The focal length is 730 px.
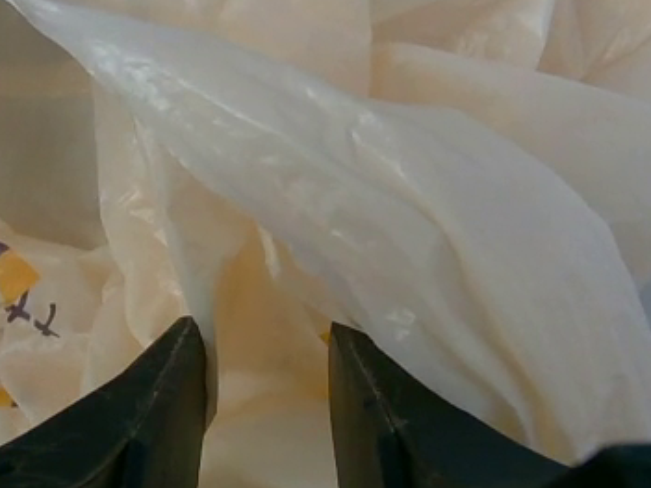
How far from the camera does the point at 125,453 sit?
0.251 ft

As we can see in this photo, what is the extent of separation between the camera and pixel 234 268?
14.7cm

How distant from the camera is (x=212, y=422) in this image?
0.488 feet

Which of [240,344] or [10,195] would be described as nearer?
[240,344]

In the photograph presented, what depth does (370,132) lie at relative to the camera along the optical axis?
139 mm

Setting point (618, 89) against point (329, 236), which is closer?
point (329, 236)

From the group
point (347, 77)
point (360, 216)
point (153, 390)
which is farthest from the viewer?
point (347, 77)

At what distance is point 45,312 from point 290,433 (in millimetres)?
78

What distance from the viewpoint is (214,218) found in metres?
0.15

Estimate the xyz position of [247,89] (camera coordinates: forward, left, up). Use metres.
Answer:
(0.138, 0.015, 0.029)

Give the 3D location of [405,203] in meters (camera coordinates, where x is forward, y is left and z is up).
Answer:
(0.135, -0.014, 0.007)

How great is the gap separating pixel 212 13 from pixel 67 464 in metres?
0.11

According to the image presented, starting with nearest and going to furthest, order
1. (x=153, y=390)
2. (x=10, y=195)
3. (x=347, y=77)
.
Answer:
1. (x=153, y=390)
2. (x=347, y=77)
3. (x=10, y=195)

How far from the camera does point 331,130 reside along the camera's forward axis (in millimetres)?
138

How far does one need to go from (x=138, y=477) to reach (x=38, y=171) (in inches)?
6.08

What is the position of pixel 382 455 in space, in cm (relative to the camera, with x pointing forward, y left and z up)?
(8.1, -0.6, -2.3)

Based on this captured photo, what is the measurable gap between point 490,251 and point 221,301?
0.05 metres

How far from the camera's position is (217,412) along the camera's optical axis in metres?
0.15

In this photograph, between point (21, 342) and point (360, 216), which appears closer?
point (360, 216)

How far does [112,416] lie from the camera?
0.09m

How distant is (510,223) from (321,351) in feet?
0.15

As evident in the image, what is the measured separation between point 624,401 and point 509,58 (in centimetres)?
8.6

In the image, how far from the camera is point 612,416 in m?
0.14
